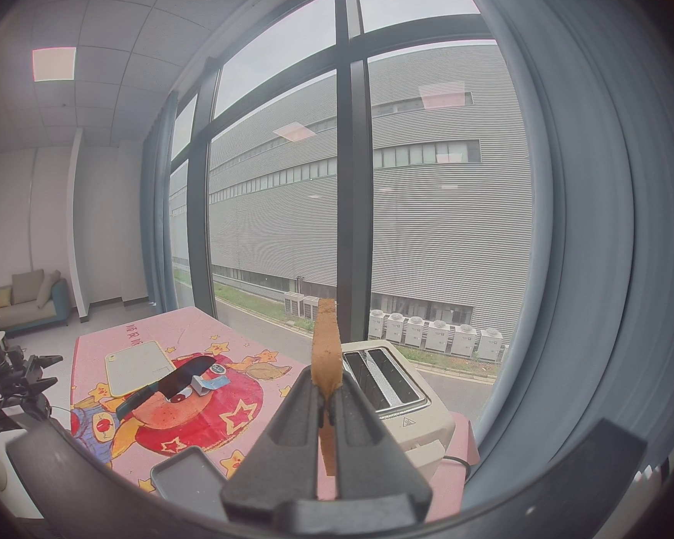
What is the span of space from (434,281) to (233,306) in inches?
58.21

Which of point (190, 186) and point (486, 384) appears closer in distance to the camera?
point (486, 384)

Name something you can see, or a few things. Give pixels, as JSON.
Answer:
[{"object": "bread", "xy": [326, 350]}]

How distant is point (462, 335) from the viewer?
65.9 cm

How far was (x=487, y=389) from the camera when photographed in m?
0.609

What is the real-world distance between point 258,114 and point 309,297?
1.217m

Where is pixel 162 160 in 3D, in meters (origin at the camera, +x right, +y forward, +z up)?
(-1.885, 1.557, 1.185)

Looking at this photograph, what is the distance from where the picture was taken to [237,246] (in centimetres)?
135.3

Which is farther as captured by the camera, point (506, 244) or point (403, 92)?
point (403, 92)

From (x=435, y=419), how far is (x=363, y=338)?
655mm

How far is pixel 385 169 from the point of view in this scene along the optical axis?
0.715 m

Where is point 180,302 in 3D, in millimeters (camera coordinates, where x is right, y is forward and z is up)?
(-1899, 2046, -412)

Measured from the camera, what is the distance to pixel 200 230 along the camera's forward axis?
4.991 ft

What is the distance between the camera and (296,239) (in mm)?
1042

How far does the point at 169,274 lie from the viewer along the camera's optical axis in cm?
179.7

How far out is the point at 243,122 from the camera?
44.72 inches

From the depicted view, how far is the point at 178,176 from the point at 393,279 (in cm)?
246.7

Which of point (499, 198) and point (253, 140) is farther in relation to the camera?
point (253, 140)
